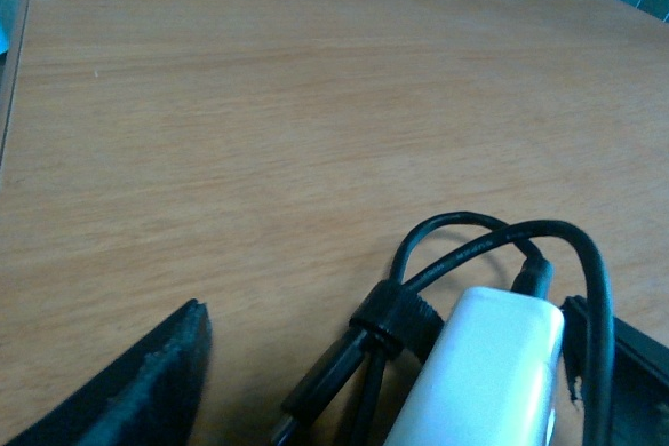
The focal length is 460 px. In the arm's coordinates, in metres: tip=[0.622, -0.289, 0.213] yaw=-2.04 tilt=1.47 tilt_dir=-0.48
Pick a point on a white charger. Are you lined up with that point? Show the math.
White charger: at (474, 405)
Spot straight below the gripper: (374, 338)
Error right in the picture ≈ 0.015 m
Error up in the picture ≈ -0.024 m
Picture right, in the arm's axes = (cos(yaw), sin(yaw)) = (cos(-2.04), sin(-2.04)) = (-0.452, -0.892)
Picture up, in the arm's axes = (-sin(yaw), cos(yaw)) = (0.892, -0.452)
Move = error right × picture right + error up × picture up = 0.015 × (-0.452, -0.892) + (-0.024) × (0.892, -0.452) = (-0.028, -0.003) m
New position = tip + move = (0.622, -0.289) + (-0.028, -0.003) = (0.594, -0.292) m
Distance to move = √((-0.028)² + (-0.003)²) = 0.028 m
Lined up (within 0.02 m)? 0.028 ≥ 0.02, so no
